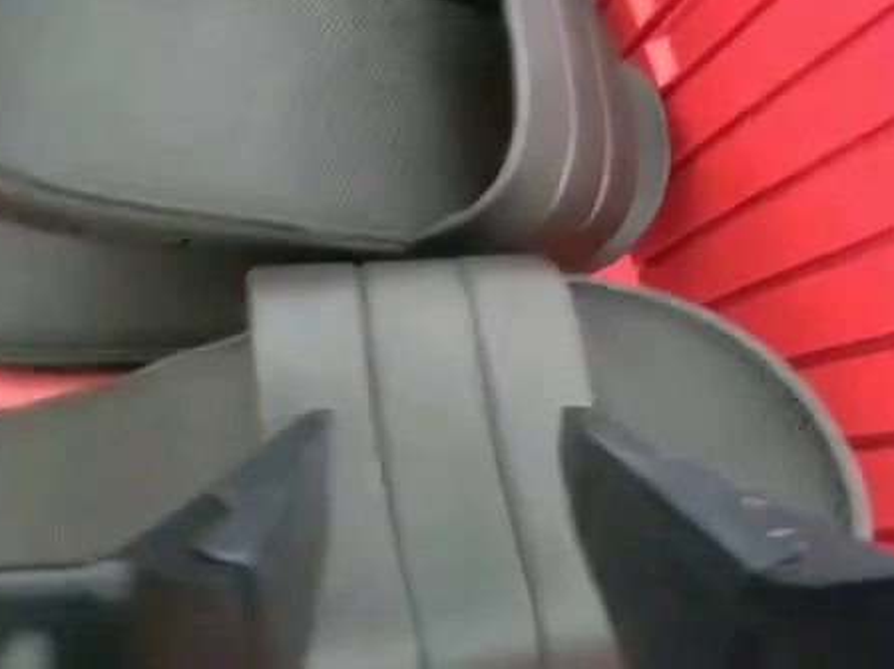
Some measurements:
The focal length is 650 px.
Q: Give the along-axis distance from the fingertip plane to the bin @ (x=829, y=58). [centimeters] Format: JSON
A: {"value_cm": 13.8}
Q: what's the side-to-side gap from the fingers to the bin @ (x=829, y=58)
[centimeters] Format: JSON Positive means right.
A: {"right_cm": 13.9}
